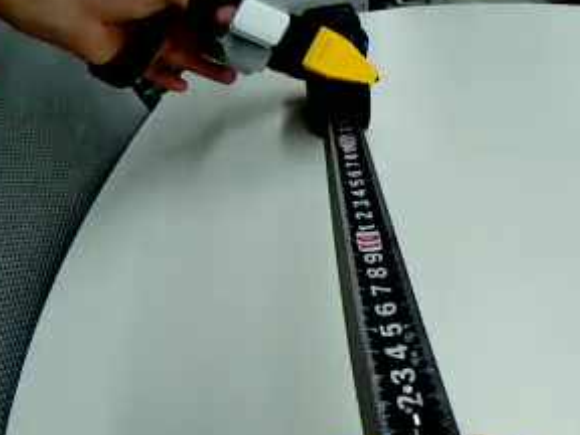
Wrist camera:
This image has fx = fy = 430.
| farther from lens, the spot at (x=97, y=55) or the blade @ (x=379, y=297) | The spot at (x=97, y=55). |
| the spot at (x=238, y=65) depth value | 27.5 centimetres. |
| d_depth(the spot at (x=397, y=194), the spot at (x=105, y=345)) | 3.4 centimetres. |
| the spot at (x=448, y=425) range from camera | 10.6 centimetres. |
